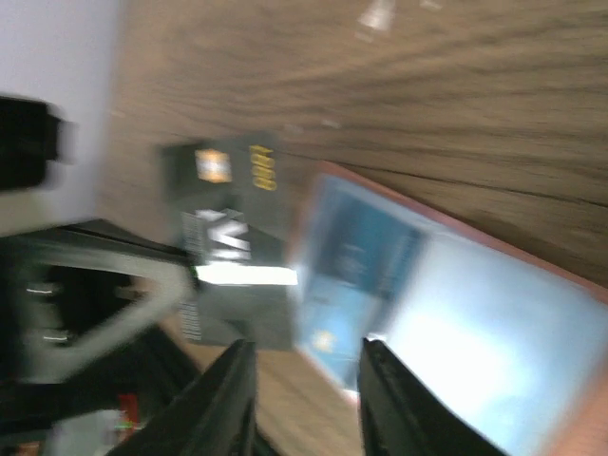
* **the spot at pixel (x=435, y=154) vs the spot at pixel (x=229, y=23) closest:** the spot at pixel (x=435, y=154)
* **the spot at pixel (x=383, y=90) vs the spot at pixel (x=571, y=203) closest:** the spot at pixel (x=571, y=203)
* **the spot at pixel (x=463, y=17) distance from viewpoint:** 16.1 cm
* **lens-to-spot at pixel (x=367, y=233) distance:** 17.7 cm
